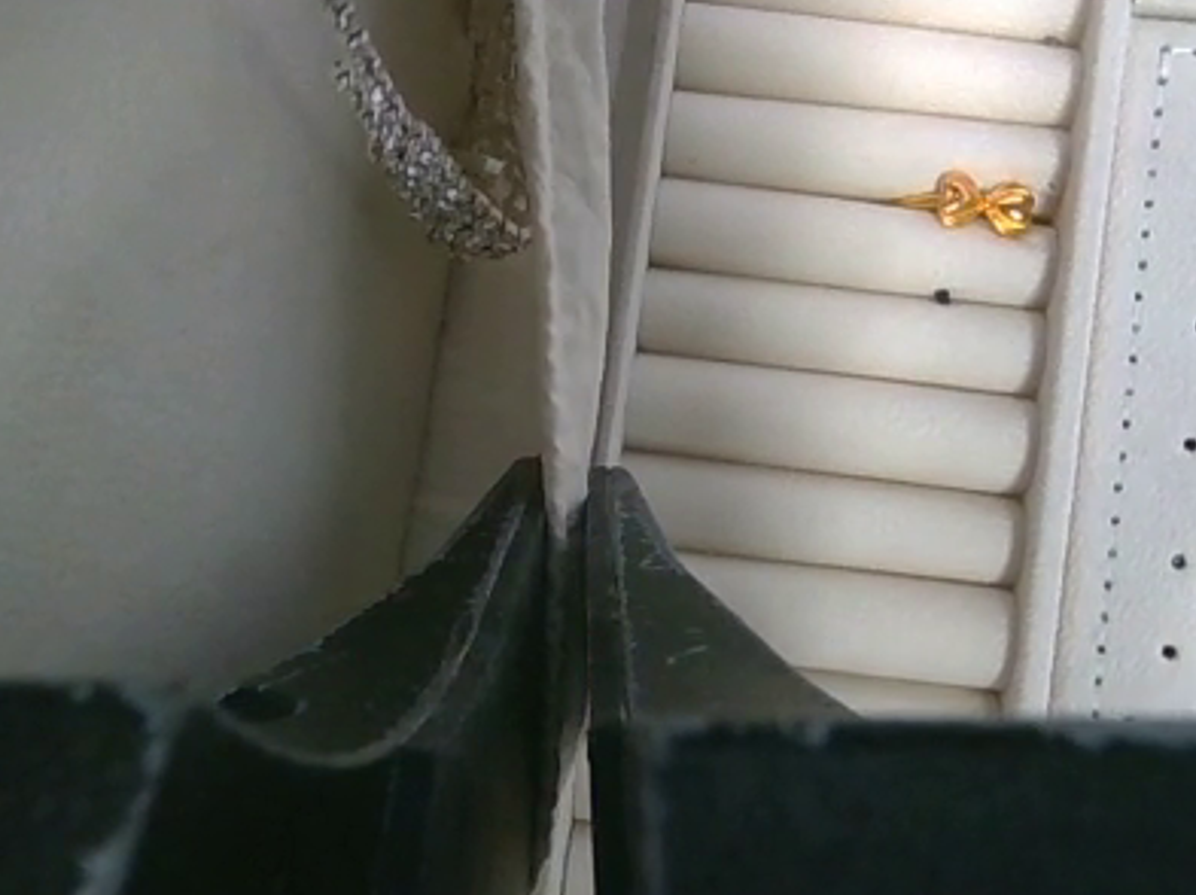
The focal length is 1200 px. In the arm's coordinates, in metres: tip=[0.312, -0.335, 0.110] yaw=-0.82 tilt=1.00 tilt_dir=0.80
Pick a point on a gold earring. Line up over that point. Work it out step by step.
Gold earring: at (960, 205)
Where the gripper would land: (591, 492)
Error right in the picture: about 0.054 m
Error up in the picture: about 0.041 m
Picture right, in the arm's axes = (cos(yaw), sin(yaw)) = (cos(-0.82), sin(-0.82)) = (0.682, -0.731)
Picture up, in the arm's axes = (-sin(yaw), cos(yaw)) = (0.731, 0.682)
Move = error right * picture right + error up * picture up = 0.054 * (0.682, -0.731) + 0.041 * (0.731, 0.682) = (0.067, -0.012) m
Goal = tip + move = (0.312, -0.335) + (0.067, -0.012) = (0.379, -0.347) m
Distance to move = sqrt(0.067^2 + (-0.012)^2) = 0.068 m
Lined up to begin with (within 0.02 m)? 0.068 >= 0.02, so no
